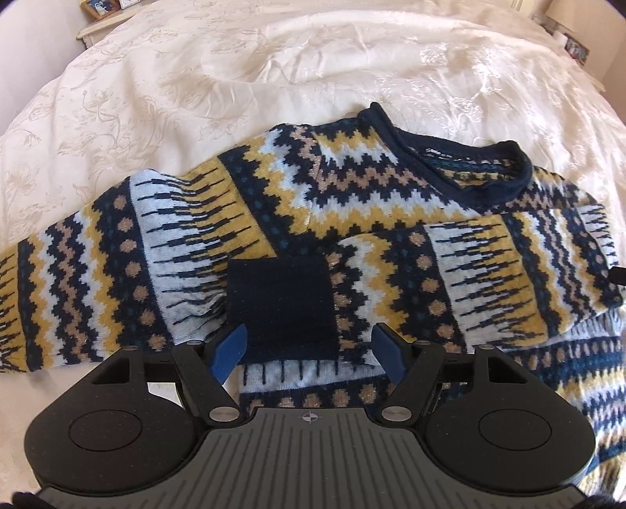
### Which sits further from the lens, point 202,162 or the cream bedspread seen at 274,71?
Comparing point 202,162 and the cream bedspread seen at 274,71, the more distant object is the cream bedspread seen at 274,71.

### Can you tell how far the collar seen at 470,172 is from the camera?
The collar seen at 470,172 is at a depth of 24.5 cm.

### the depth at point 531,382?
Point 531,382 lies at roughly 6.2 cm from the camera.

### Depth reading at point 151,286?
Point 151,286 is at a depth of 16.7 cm.

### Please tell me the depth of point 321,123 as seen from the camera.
The depth of point 321,123 is 24.8 cm.

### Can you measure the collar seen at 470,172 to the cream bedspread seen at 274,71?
The vector from the collar seen at 470,172 to the cream bedspread seen at 274,71 has a length of 24.3 cm.

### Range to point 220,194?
The camera depth at point 220,194 is 21.3 cm.

